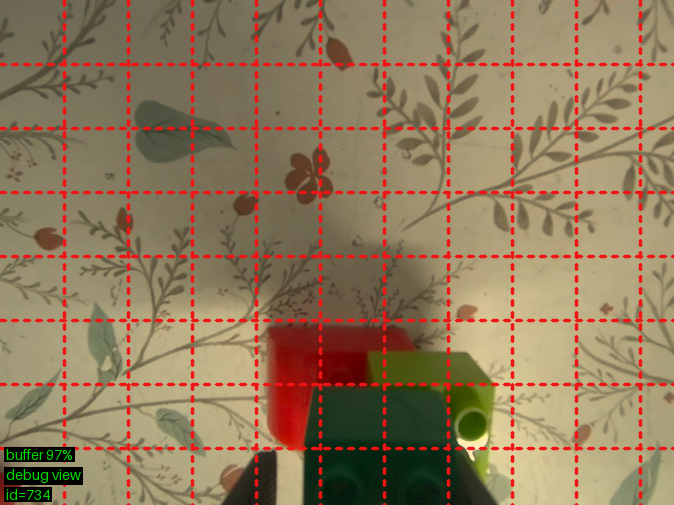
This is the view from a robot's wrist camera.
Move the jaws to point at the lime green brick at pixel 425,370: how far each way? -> right 2 centimetres; up 1 centimetre
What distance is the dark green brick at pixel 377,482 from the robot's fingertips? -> 2 centimetres
